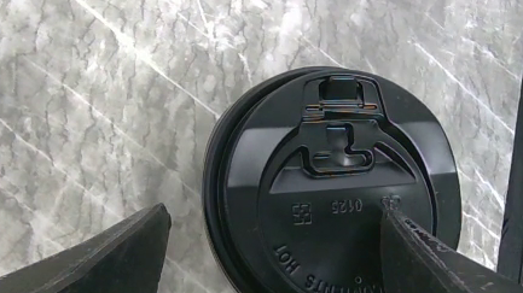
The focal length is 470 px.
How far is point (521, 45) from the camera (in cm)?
34.1
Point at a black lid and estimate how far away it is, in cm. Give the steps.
Location: (327, 146)
Opposite edges: (204, 202), (459, 202)
Apparent span = 459 - 204 = 255 px
Real span ≈ 8.5 cm
Depth = focal length · real span / apparent span = 470 · 8.5 / 255 = 15.7 cm
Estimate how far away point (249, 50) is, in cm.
27.9
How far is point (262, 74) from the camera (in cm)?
27.8
